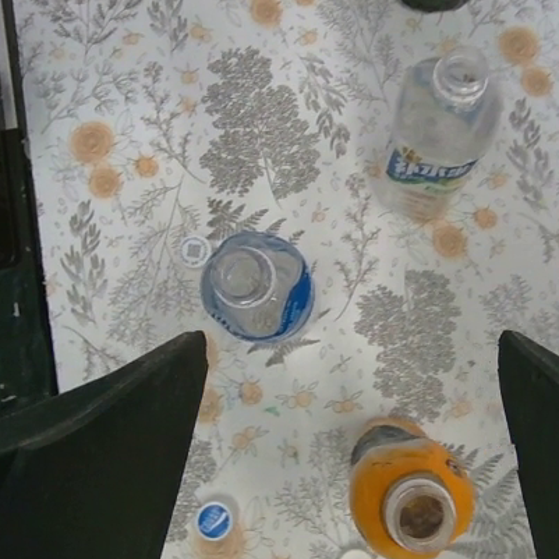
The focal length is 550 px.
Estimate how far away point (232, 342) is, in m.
0.460
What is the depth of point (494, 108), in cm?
33.0
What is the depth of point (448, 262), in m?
0.477
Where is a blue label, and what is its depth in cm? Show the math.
Location: (213, 517)
Edges: (197, 521), (232, 521)
Size in the image = 232 − 197 = 35 px
True size ≈ 2.7 cm
Distance from the camera = focal length × true size / size in the image = 550 × 2.7 / 35 = 42.4 cm
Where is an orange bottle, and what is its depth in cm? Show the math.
Location: (409, 487)
Edges: (361, 531), (443, 449)
Size in the image = √((443 − 361)² + (531 − 449)²) = 116 px
True size ≈ 5.7 cm
Distance from the camera = focal length × true size / size in the image = 550 × 5.7 / 116 = 27.0 cm
